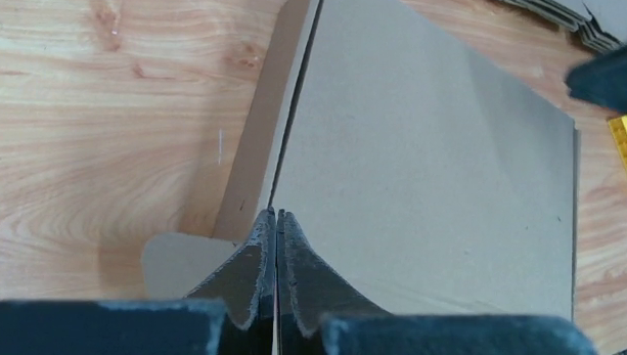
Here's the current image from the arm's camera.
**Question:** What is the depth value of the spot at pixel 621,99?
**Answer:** 268 millimetres

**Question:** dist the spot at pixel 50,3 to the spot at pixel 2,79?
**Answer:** 52 millimetres

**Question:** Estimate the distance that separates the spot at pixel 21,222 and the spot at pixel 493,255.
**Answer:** 279 millimetres

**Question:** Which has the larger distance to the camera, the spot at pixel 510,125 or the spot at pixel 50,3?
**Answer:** The spot at pixel 510,125

